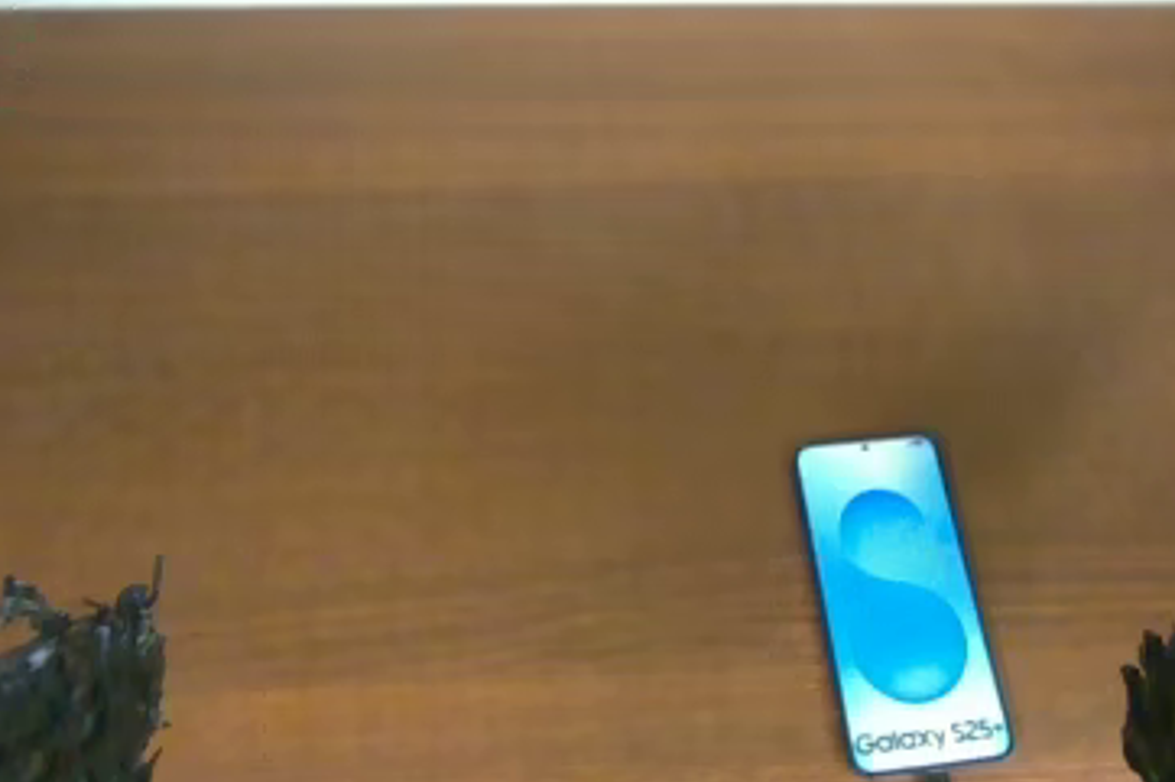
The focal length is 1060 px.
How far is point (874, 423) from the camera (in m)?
0.557
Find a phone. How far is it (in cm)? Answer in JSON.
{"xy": [913, 670], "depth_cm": 49.0}
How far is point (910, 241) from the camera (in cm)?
61.9
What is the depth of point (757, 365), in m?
0.570
